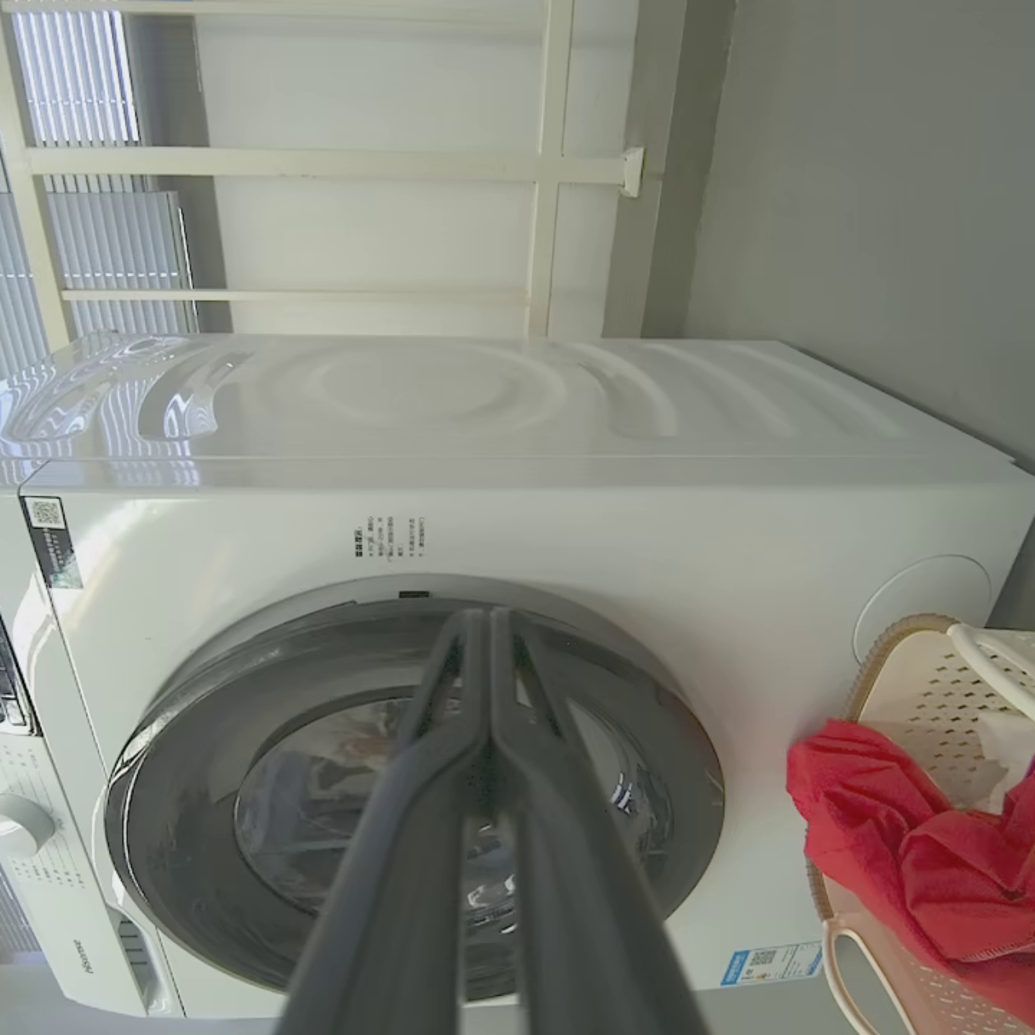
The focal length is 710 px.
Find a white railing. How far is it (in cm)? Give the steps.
Pixel: (546, 167)
Edges: (8, 175), (642, 156)
Apparent size = √((642 - 8)² + (175 - 156)²) = 634 px
True size ≈ 83.4 cm
Depth = focal length · true size / apparent size = 710 · 83.4 / 634 = 93.4 cm
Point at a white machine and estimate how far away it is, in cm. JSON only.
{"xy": [183, 541], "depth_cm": 41.2}
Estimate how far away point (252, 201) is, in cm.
100.8
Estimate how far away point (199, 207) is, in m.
1.008
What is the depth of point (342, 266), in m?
1.058
